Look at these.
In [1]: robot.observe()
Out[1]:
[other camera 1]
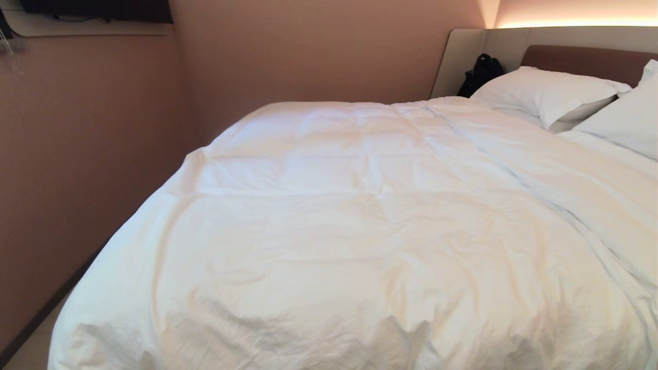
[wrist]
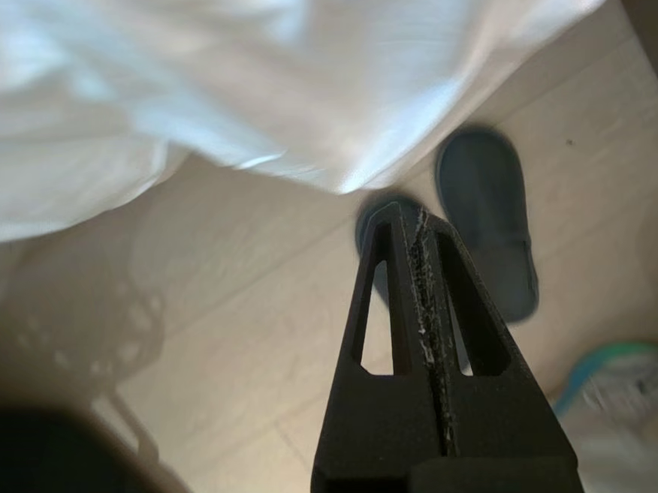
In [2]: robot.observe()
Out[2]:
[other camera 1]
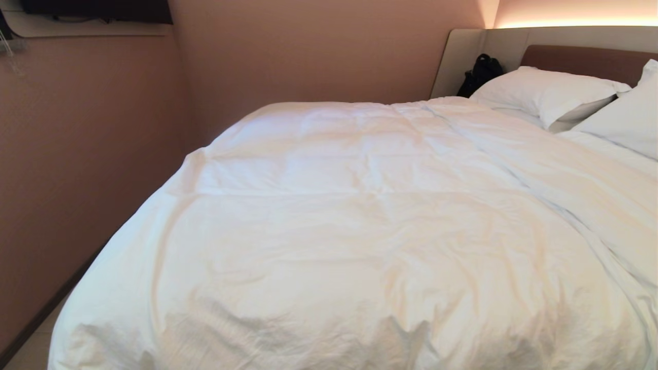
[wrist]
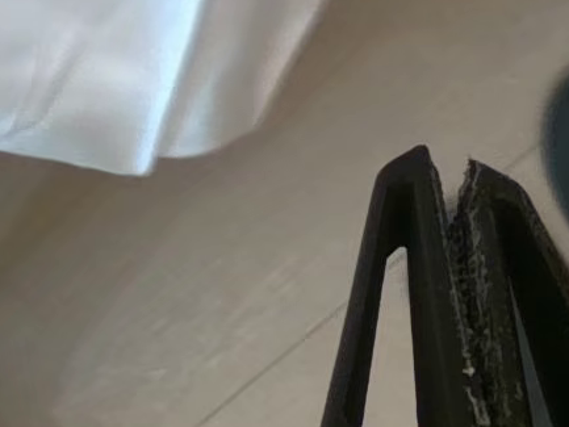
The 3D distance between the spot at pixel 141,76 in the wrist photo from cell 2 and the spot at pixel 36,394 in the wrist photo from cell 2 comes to 60.5 cm.
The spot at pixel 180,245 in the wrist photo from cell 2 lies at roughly 67.5 cm from the camera.
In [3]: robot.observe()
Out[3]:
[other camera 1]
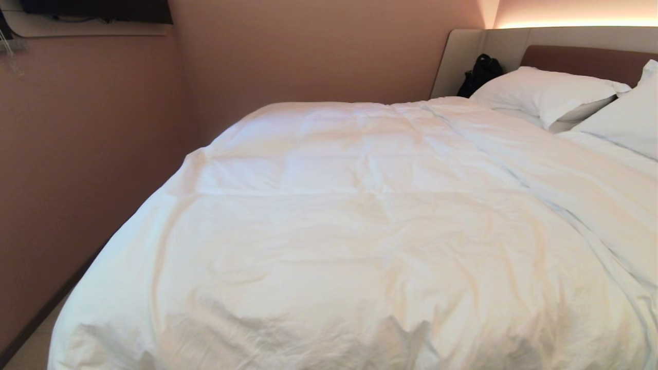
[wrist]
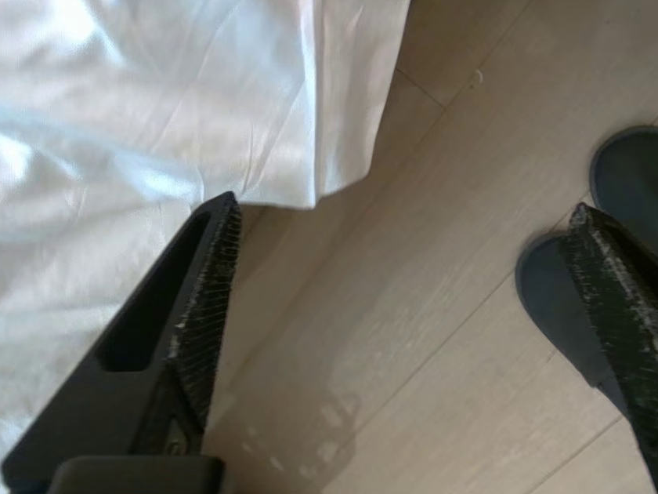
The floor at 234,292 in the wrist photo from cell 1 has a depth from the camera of 71.3 cm.
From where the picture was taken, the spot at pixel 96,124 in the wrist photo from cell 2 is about 18.0 cm away.
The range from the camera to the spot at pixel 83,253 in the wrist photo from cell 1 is 71.7 cm.
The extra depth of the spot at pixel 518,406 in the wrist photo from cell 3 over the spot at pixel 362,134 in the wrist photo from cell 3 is 42.2 cm.
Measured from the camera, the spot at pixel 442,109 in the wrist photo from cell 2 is 61.0 cm away.
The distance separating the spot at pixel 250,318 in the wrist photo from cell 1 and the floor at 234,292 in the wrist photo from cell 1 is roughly 4.4 cm.
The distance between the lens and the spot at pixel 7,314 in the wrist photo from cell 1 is 74.7 cm.
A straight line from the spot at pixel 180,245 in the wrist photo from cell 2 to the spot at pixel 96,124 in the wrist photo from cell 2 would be 49.9 cm long.
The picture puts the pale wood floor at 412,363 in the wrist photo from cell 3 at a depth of 68.1 cm.
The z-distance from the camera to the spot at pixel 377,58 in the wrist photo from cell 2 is 61.7 cm.
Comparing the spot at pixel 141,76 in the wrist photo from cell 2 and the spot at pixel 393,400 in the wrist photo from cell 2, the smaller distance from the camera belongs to the spot at pixel 141,76 in the wrist photo from cell 2.
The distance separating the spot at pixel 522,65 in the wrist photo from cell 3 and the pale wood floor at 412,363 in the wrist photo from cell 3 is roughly 40.4 cm.
